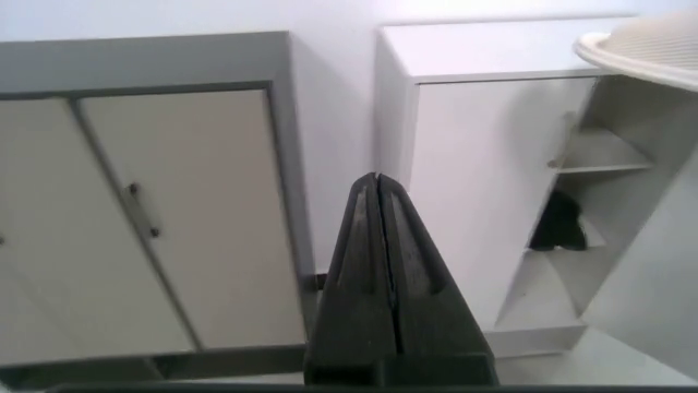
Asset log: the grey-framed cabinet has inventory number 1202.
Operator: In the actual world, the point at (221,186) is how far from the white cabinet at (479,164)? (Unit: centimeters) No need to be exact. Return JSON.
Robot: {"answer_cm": 41}
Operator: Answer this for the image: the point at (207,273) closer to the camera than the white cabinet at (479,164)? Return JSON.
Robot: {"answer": false}
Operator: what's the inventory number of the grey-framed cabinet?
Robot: 1202
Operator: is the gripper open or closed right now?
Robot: The gripper is closed, with its two fingers together.
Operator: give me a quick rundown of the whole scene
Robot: A black two-finger gripper points toward a white wall with two cabinets. The left one has a grey frame and pale closed doors, and the right one is white with open shelves showing and something black on one of them. A pale, round-rimmed object pokes in at the top right.
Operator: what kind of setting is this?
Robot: indoors, cabinets against a white wall
